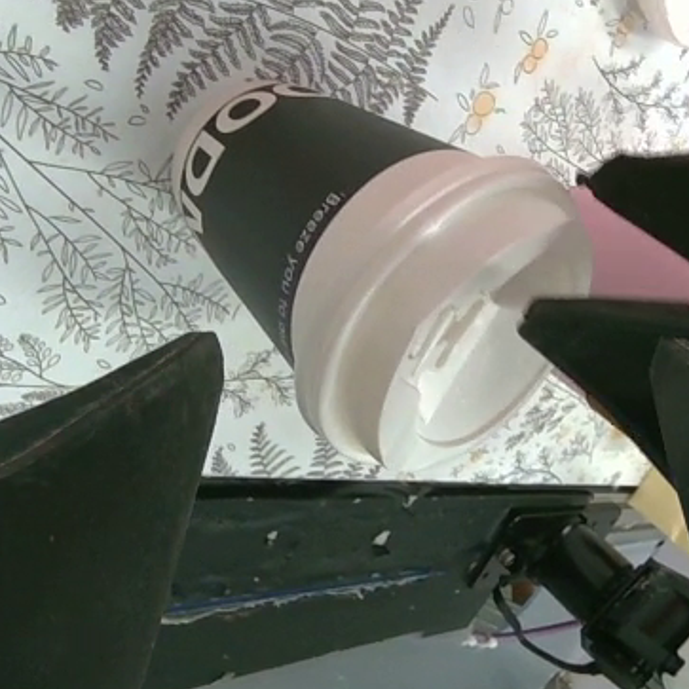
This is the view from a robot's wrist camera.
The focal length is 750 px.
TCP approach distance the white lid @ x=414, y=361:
0.008 m.
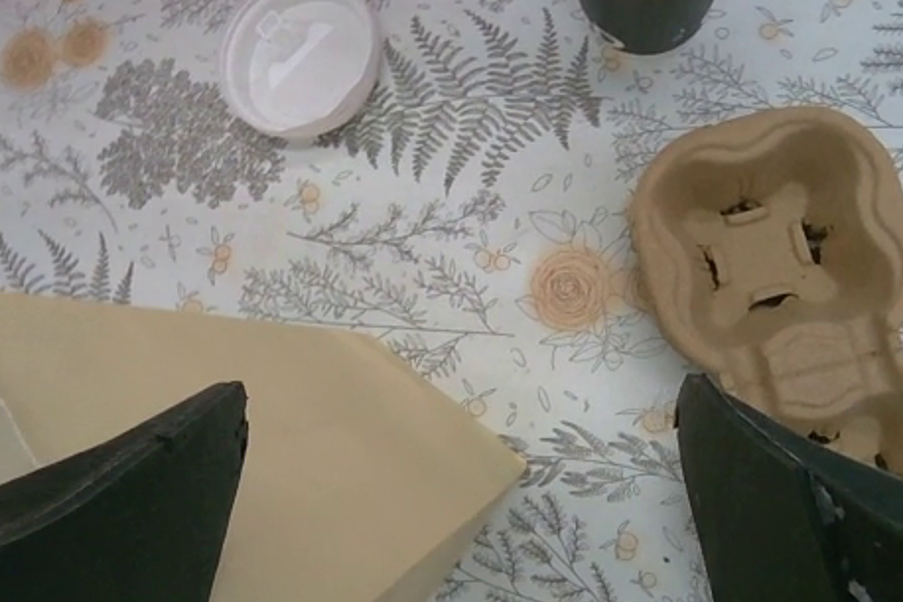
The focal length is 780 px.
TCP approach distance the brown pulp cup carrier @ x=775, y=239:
0.166 m.
